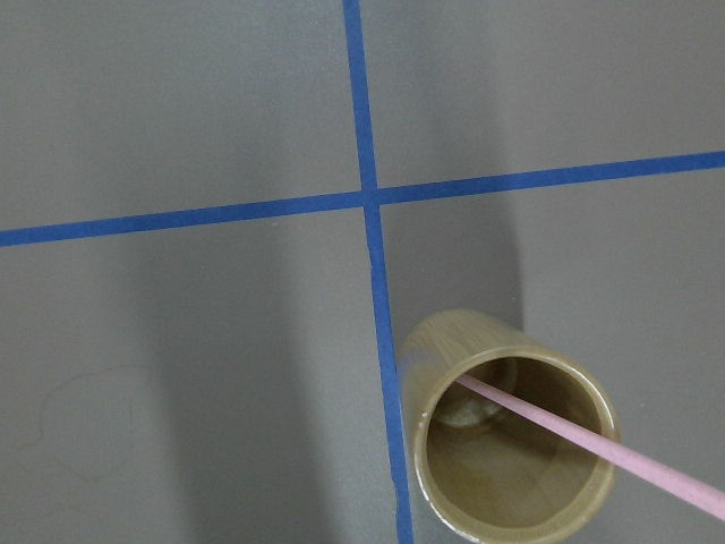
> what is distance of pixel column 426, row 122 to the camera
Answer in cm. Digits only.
32.3
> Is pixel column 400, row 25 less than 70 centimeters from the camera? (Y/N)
Y
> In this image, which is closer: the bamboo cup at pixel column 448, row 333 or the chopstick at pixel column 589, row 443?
chopstick
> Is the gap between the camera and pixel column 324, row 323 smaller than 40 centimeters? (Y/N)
Y
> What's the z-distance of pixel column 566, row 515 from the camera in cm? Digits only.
21.0
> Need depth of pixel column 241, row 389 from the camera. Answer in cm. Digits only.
33.5
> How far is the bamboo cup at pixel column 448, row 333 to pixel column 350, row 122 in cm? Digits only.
14.7
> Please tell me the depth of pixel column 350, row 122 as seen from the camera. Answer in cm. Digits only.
32.3
